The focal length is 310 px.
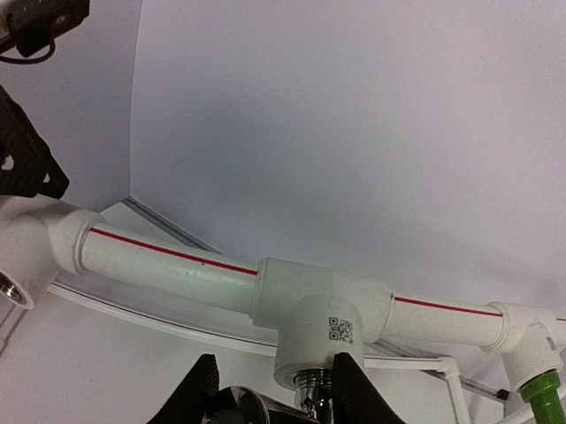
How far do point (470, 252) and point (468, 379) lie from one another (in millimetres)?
345

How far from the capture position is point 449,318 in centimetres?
13.8

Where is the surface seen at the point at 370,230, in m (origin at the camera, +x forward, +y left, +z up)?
(0.519, -0.164, -0.031)

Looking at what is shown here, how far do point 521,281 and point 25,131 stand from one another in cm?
64.6

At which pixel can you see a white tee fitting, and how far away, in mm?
[323,309], 119 mm

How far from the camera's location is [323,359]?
101 millimetres

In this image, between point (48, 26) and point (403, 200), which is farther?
point (403, 200)

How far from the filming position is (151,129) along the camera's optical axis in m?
0.658

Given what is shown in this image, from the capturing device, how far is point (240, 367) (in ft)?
1.548

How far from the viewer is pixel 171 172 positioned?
0.684 metres

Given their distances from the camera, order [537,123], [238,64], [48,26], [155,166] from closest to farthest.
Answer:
[48,26] < [537,123] < [238,64] < [155,166]

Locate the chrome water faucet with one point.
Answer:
(309,387)

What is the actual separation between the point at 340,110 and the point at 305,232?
23.9 cm

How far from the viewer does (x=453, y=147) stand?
0.399 meters

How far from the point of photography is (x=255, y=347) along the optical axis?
0.507 meters

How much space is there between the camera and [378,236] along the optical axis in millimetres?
516

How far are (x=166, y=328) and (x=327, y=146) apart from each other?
1.380ft

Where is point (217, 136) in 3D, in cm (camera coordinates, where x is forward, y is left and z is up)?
(58.4, 11.8, 15.1)

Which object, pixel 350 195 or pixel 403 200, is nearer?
pixel 403 200
